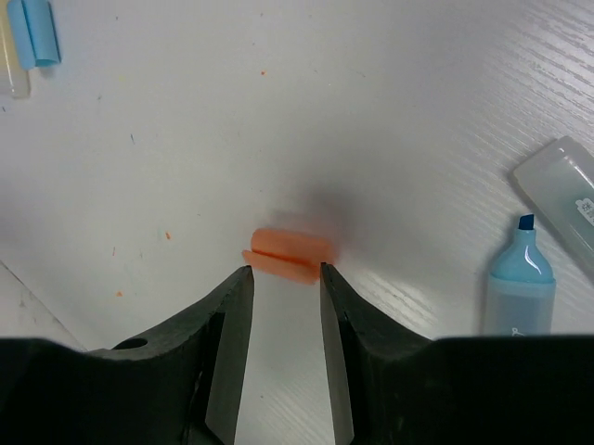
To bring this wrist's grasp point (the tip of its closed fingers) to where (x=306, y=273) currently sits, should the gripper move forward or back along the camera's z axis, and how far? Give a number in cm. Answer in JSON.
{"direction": "forward", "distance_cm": 2.4}

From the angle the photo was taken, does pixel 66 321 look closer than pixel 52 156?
No

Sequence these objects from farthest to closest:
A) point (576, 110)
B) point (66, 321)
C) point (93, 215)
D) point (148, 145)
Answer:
point (66, 321) > point (93, 215) > point (148, 145) > point (576, 110)

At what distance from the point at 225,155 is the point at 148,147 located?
57mm

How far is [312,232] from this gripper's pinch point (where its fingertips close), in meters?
0.044

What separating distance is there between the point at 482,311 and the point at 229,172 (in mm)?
143

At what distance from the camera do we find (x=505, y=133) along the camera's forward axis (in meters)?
0.145

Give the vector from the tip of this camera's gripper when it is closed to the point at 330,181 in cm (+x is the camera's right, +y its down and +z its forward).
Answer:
(2.1, -4.1, 3.0)

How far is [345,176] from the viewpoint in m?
0.175

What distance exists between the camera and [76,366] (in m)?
0.038

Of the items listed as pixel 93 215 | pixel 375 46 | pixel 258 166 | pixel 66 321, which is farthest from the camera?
pixel 66 321

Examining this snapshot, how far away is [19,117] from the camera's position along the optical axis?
0.888 feet

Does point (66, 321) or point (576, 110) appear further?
point (66, 321)

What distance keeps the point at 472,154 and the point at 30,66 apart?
0.265m

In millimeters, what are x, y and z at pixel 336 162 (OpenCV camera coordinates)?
(18, -30, 176)

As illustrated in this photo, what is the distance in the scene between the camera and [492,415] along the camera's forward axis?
3.0 centimetres

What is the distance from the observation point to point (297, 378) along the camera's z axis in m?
0.213

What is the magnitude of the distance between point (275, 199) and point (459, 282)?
0.098 meters

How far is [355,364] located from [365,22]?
5.91 inches

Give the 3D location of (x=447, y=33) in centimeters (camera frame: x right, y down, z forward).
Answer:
(6.0, -7.7, 14.6)

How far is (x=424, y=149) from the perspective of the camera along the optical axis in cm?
15.8

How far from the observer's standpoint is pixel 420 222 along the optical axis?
0.542 feet

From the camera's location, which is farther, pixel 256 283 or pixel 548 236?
pixel 256 283

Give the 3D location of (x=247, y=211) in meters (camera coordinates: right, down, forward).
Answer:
(-0.028, -0.007, 0.203)

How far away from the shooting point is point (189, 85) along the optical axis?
0.202 meters

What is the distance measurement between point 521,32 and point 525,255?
0.084 meters

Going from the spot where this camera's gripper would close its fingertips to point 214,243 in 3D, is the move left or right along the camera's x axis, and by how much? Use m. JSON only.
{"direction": "left", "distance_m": 0.044}
